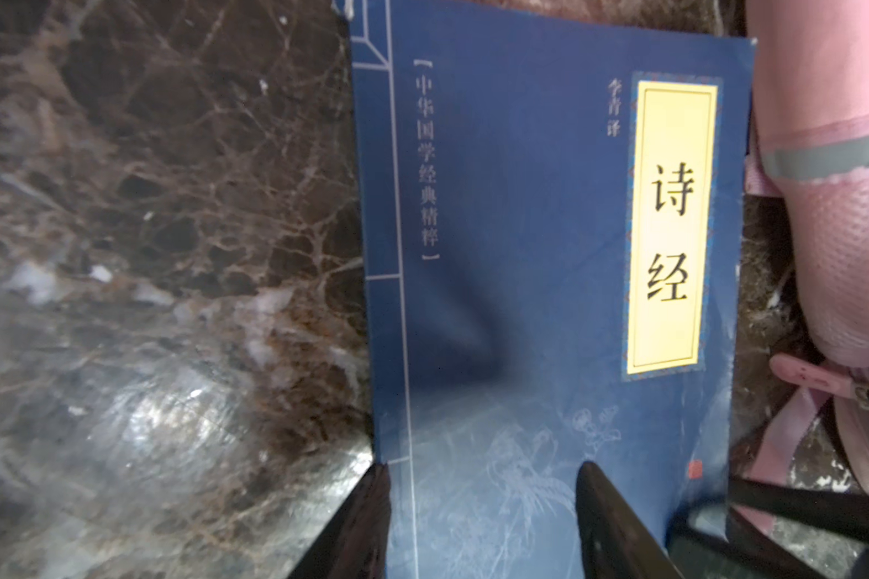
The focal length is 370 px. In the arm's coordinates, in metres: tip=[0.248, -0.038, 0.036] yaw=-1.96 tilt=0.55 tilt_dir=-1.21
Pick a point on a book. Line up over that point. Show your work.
Book: pixel (554, 140)
Where the gripper would land: (451, 447)
Error right in the picture ≈ 0.030 m
Error up in the picture ≈ 0.083 m
Picture right, in the arm's axes = (cos(yaw), sin(yaw)) = (cos(-1.96), sin(-1.96)) = (-0.379, -0.925)
Picture up, in the arm's axes = (-sin(yaw), cos(yaw)) = (0.925, -0.379)
Move = error right × picture right + error up × picture up = 0.030 × (-0.379, -0.925) + 0.083 × (0.925, -0.379) = (0.065, -0.059) m
New position = tip + move = (0.248, -0.038) + (0.065, -0.059) = (0.313, -0.097) m
Distance to move = √(0.065² + (-0.059)²) = 0.088 m
Lined up already (within 0.02 m)? 0.088 ≥ 0.02, so no
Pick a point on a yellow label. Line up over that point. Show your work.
Yellow label: pixel (675, 108)
Where the gripper would land: (451, 447)
Error right in the picture ≈ 0.070 m
Error up in the picture ≈ 0.095 m
Picture right, in the arm's axes = (cos(yaw), sin(yaw)) = (cos(-1.96), sin(-1.96)) = (-0.379, -0.925)
Picture up, in the arm's axes = (-sin(yaw), cos(yaw)) = (0.925, -0.379)
Move = error right × picture right + error up × picture up = 0.070 × (-0.379, -0.925) + 0.095 × (0.925, -0.379) = (0.061, -0.101) m
New position = tip + move = (0.248, -0.038) + (0.061, -0.101) = (0.309, -0.139) m
Distance to move = √(0.061² + (-0.101)²) = 0.118 m
Lined up already (within 0.02 m)? 0.118 ≥ 0.02, so no
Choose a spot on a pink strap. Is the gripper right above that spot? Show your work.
Pink strap: pixel (786, 430)
Where the gripper would land: (451, 447)
Error right in the picture ≈ 0.191 m
Error up in the picture ≈ -0.039 m (measured in the arm's xy plane; from this camera angle, the point appears above the landing spot)
Picture right, in the arm's axes = (cos(yaw), sin(yaw)) = (cos(-1.96), sin(-1.96)) = (-0.379, -0.925)
Picture up, in the arm's axes = (-sin(yaw), cos(yaw)) = (0.925, -0.379)
Move = error right × picture right + error up × picture up = 0.191 × (-0.379, -0.925) + (-0.039) × (0.925, -0.379) = (-0.108, -0.162) m
New position = tip + move = (0.248, -0.038) + (-0.108, -0.162) = (0.140, -0.200) m
Distance to move = √((-0.108)² + (-0.162)²) = 0.195 m
Lined up (within 0.02 m)? 0.195 ≥ 0.02, so no
